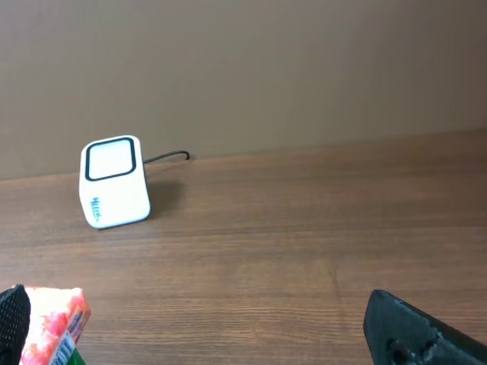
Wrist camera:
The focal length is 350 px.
To tap the scanner at column 113, row 181 on the edge nearest to the gripper, which edge should the gripper aim for, left or right as seen by the camera? Answer: right
Which edge of the photo, left or right, is the carton at column 50, row 324 farther from? Answer: right
Would the carton at column 50, row 324 be on the left or right hand side of a person looking over the camera's shoulder? Answer: left
Would the NumPy slice img[:, :img.shape[1] // 2] include the scanner at column 113, row 181? Answer: yes
